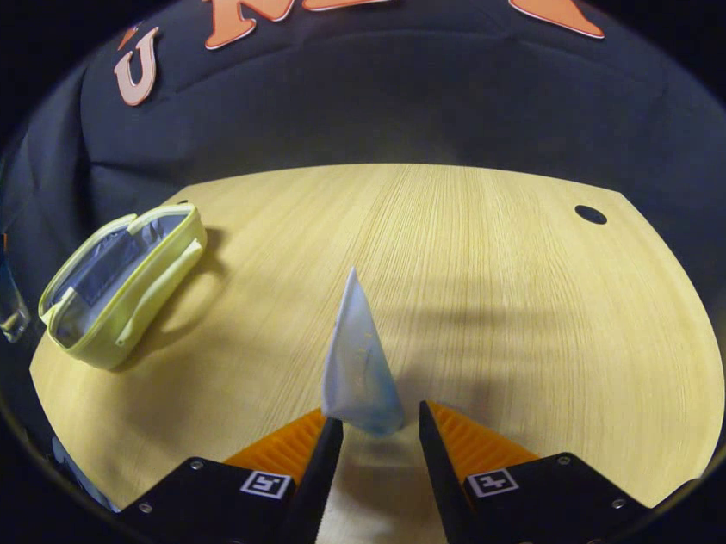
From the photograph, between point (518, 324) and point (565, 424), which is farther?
point (518, 324)

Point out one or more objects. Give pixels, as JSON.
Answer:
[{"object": "tube", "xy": [360, 367]}]

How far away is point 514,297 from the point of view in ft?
0.748

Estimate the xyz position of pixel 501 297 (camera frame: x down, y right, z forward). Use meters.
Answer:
(0.025, 0.127, 0.230)

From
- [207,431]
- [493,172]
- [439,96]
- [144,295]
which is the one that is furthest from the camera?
[493,172]

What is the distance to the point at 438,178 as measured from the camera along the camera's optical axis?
1.378 feet

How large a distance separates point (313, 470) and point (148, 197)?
3.161ft

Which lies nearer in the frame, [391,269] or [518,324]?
[518,324]

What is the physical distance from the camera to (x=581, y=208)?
12.57 inches

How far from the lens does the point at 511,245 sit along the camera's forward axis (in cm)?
28.1

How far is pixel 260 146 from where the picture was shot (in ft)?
1.660

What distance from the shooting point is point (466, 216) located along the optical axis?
0.332 m

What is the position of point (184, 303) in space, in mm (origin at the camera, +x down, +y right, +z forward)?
(39, -217, 284)

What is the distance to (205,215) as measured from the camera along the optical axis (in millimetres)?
474

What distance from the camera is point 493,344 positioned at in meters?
0.197

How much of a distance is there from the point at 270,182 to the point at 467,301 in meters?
0.473

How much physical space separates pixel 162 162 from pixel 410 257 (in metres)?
0.763

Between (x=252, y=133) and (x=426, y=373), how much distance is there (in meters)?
0.575
